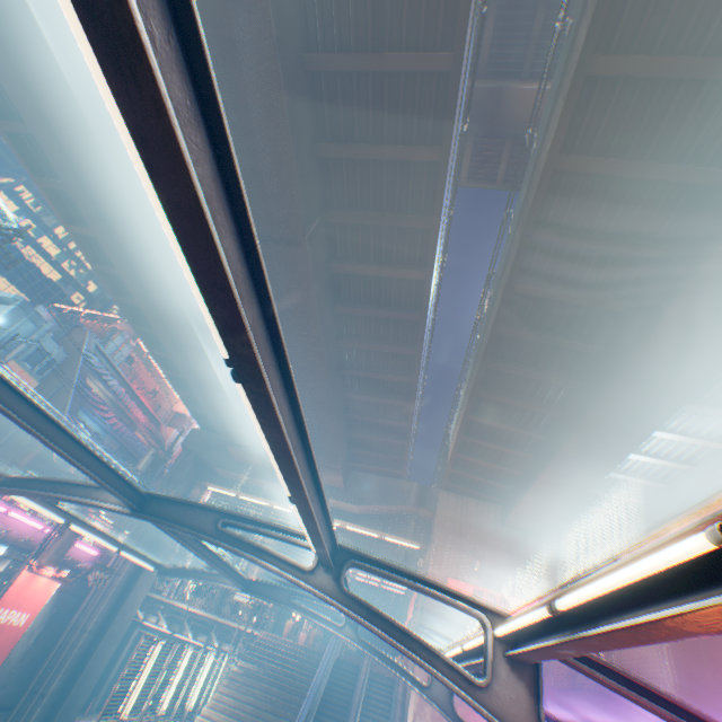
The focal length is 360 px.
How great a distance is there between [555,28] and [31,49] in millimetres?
12622

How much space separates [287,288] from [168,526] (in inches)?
286

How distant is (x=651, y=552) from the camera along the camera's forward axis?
247 centimetres

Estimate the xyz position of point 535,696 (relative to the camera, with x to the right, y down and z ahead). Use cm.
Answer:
(228, 438, 471)

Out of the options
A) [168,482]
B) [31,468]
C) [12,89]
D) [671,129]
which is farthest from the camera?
[31,468]

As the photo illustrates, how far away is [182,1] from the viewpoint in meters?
1.19

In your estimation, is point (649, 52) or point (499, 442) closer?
point (649, 52)

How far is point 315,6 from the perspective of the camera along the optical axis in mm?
7539

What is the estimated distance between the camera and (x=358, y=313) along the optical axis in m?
13.1

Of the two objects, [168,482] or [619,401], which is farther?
[168,482]

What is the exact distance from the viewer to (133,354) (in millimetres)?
41219

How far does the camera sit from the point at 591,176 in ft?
28.0

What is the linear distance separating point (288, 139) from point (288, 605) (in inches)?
518

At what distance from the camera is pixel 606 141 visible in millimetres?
8000

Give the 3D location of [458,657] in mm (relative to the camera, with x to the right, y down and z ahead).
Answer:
(2296, 6966, 8492)

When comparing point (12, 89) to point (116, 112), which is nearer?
point (116, 112)

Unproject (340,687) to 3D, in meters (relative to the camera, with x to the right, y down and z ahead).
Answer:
(-1.07, 16.67, 18.42)

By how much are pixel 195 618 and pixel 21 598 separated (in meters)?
10.4

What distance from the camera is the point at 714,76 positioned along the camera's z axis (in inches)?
257

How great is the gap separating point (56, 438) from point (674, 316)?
40.4ft

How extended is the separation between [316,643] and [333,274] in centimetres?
2360

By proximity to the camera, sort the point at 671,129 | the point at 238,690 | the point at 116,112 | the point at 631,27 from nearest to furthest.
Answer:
the point at 116,112 < the point at 631,27 < the point at 671,129 < the point at 238,690

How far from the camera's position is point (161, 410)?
47312mm
